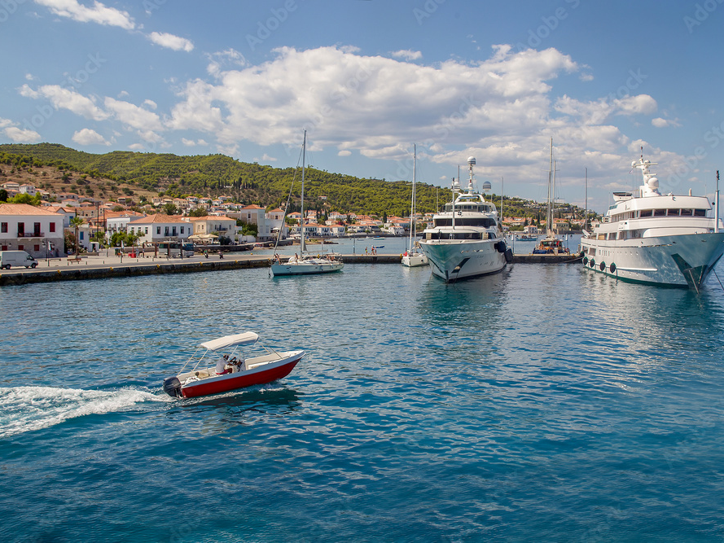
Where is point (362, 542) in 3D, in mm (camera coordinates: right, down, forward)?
(6, 4986, 8729)

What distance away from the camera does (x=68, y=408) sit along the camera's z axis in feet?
49.1

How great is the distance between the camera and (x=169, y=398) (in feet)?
52.0

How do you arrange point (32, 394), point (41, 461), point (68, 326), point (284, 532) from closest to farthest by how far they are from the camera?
1. point (284, 532)
2. point (41, 461)
3. point (32, 394)
4. point (68, 326)

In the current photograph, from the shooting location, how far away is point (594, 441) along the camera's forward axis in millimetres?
12539

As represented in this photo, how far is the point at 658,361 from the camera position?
20161mm

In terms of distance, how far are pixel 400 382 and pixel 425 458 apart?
5.99 metres

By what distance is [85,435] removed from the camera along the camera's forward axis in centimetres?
1328

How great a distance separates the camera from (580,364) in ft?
64.8

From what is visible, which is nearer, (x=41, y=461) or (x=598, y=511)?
(x=598, y=511)

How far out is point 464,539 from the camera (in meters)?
8.77

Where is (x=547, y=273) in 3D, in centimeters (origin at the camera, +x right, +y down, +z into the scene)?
(2292, 32, 5785)

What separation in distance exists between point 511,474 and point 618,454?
3094 mm

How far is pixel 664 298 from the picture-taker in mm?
36906

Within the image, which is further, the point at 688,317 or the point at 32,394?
the point at 688,317

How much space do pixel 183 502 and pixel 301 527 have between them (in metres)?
2.70

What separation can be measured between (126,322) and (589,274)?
49.8 metres

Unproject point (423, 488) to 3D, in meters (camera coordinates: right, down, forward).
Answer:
(1.38, 4.81, 10.46)

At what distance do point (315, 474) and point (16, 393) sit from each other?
11.2m

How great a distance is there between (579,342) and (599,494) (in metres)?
14.9

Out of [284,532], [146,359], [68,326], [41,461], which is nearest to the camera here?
[284,532]

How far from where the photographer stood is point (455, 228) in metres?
48.9

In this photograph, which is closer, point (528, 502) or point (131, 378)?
point (528, 502)
